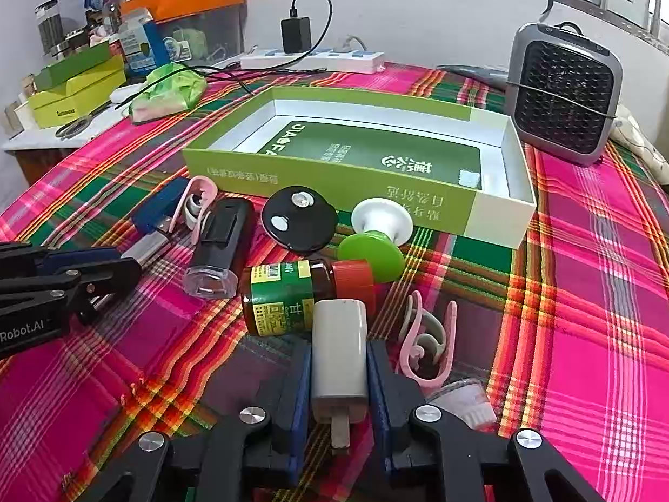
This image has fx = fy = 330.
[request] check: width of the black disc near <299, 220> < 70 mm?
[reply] yes
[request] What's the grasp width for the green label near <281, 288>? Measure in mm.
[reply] 25
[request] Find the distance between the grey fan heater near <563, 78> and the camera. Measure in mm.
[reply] 217
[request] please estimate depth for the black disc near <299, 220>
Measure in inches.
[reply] 7.2
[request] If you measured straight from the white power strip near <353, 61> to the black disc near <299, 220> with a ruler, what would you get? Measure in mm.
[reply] 399
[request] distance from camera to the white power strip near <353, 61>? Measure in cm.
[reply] 44.8
